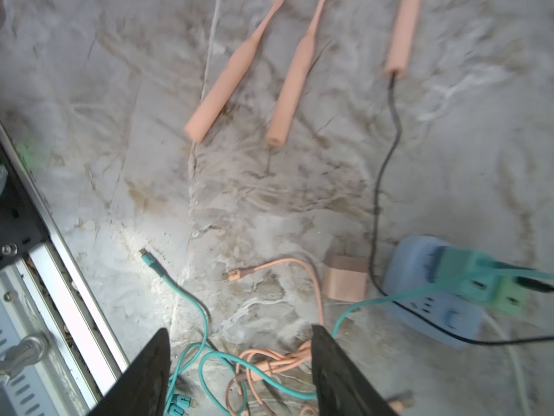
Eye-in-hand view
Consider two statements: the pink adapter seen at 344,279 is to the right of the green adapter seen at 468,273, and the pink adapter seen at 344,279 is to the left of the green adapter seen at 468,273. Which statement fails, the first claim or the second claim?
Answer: the first claim
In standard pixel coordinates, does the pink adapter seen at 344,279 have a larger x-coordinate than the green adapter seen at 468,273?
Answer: no
